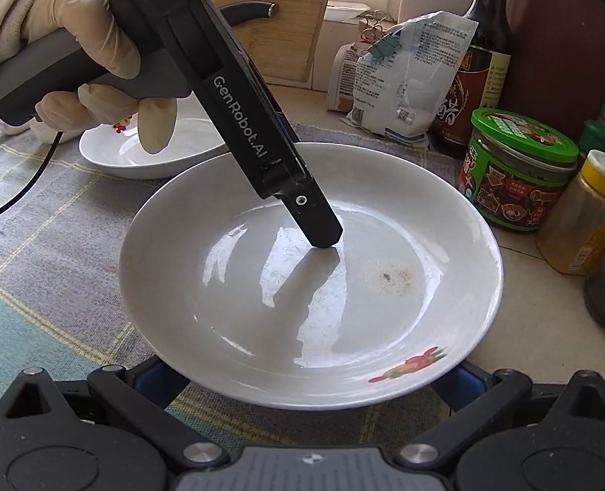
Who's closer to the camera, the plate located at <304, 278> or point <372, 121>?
the plate located at <304, 278>
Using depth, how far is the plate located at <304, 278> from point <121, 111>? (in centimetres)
13.0 centimeters
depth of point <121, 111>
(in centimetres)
16.8 centimeters
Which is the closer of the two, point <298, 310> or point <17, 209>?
point <298, 310>
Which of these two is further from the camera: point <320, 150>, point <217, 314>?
point <320, 150>
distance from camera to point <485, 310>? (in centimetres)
12.0 centimeters
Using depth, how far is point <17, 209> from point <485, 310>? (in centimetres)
38.6 centimeters
